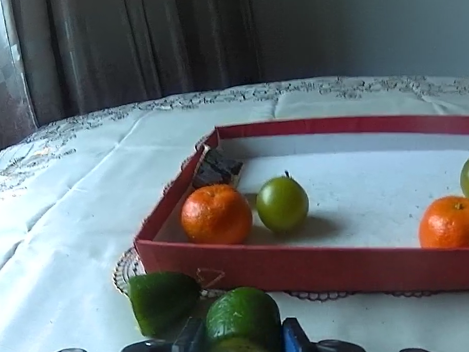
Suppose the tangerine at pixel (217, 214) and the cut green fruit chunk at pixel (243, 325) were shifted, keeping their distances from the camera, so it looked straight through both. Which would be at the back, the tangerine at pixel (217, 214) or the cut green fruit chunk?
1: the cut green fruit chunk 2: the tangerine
2: the tangerine
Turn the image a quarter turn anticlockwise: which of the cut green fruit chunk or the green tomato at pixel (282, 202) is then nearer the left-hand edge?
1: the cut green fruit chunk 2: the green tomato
2: the green tomato
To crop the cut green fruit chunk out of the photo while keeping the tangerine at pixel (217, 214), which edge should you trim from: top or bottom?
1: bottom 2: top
1: bottom
